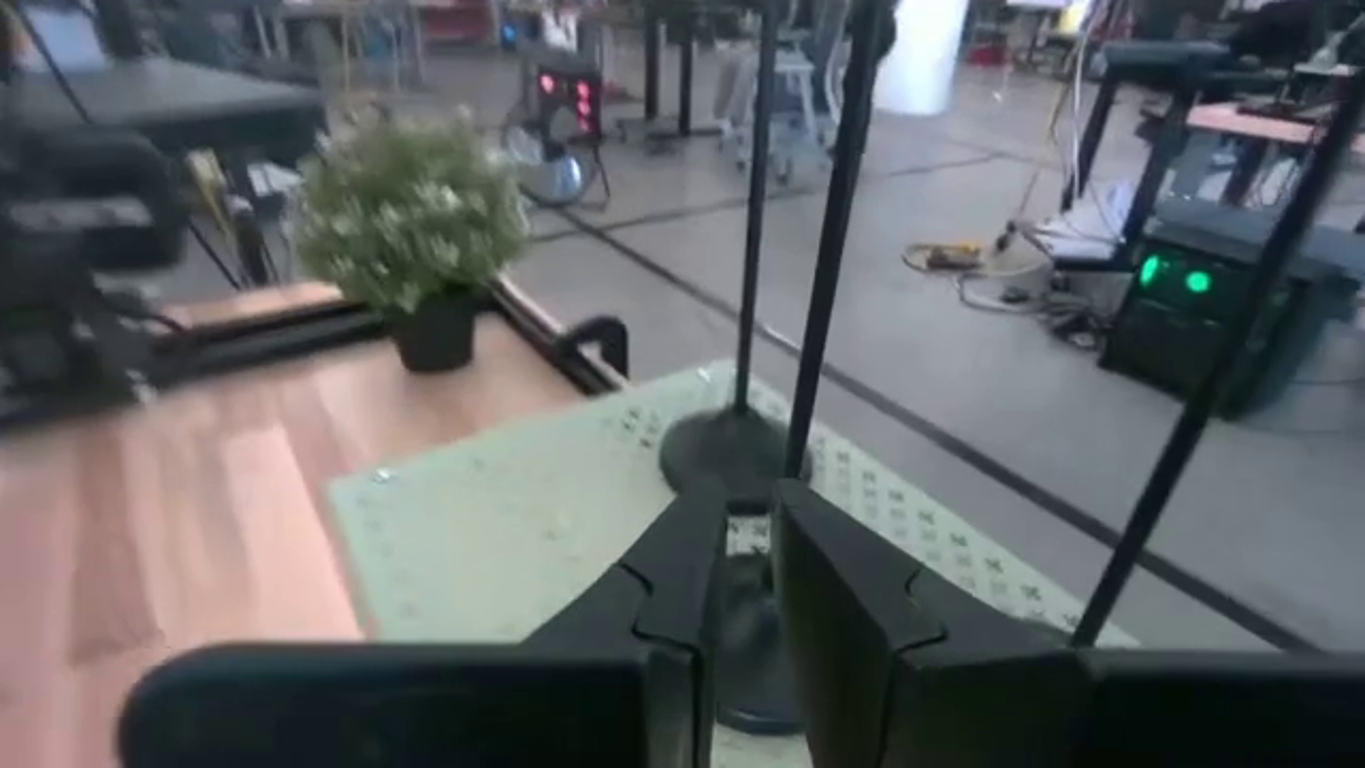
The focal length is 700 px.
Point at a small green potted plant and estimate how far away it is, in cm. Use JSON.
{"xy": [410, 227], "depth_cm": 50.1}
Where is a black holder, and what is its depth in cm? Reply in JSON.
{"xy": [756, 685], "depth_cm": 20.3}
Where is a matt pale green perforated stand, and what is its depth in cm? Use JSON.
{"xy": [485, 523], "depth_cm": 26.9}
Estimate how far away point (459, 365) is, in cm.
62.1
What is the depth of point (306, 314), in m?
0.659
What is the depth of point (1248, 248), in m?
1.946
